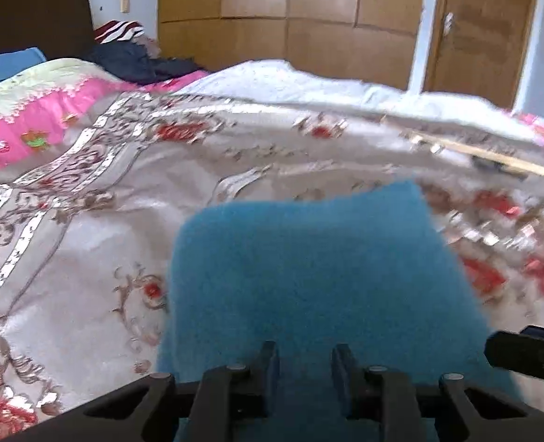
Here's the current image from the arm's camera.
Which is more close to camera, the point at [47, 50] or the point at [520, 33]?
The point at [47, 50]
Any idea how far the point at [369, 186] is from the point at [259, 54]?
Approx. 1.79 m
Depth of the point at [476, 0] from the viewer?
Approx. 1.90 m
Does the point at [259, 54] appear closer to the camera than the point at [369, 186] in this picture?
No
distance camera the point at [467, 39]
Approx. 2.10 m
